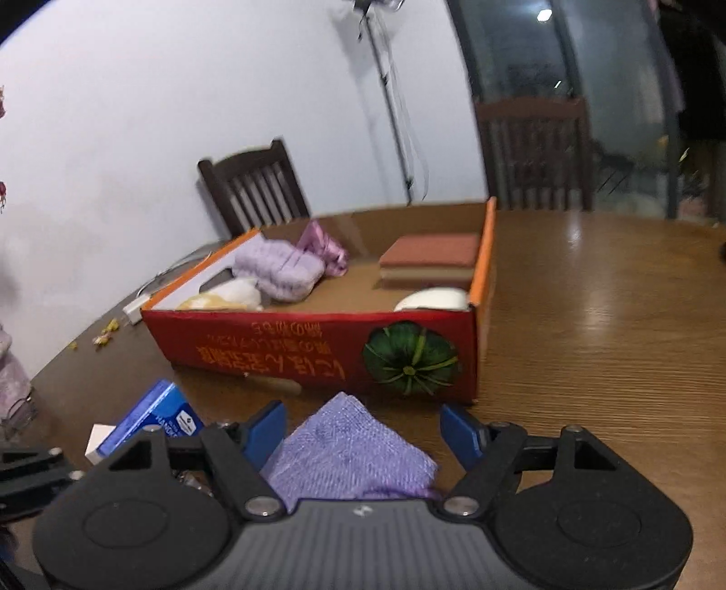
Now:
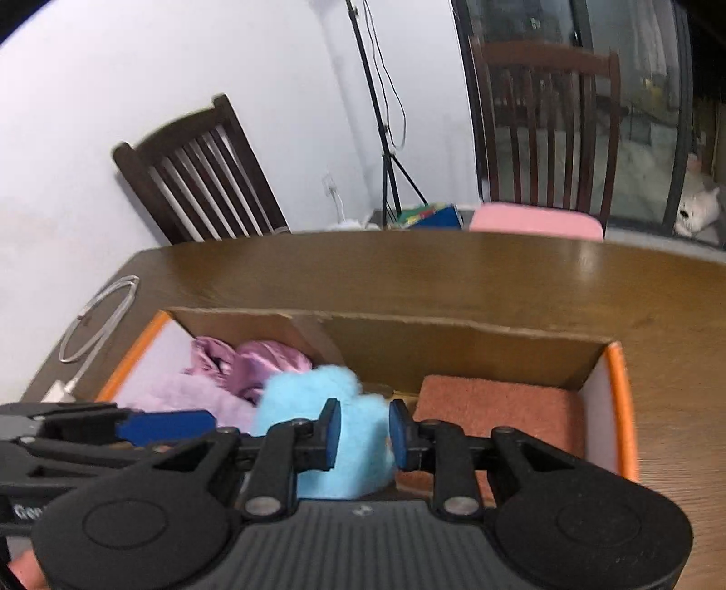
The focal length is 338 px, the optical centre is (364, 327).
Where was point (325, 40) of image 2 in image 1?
[362, 104]
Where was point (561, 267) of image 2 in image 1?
[498, 220]
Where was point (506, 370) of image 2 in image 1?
[439, 230]
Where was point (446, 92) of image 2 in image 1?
[462, 151]
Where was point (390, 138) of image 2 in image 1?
[413, 190]
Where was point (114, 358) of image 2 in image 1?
hidden
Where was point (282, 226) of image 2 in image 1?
hidden
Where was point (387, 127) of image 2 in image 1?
[411, 180]
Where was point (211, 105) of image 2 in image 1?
[271, 146]
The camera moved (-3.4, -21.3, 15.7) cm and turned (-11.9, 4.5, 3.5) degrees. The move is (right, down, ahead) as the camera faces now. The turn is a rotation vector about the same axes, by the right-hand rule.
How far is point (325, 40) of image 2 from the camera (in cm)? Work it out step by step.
Same point in image 1: (362, 104)
Lens distortion: too large to triangulate
Estimated depth ≈ 114.5 cm
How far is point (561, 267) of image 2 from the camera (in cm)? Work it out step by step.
Same point in image 1: (498, 220)
Lens distortion: too large to triangulate
Estimated depth ≈ 28.2 cm
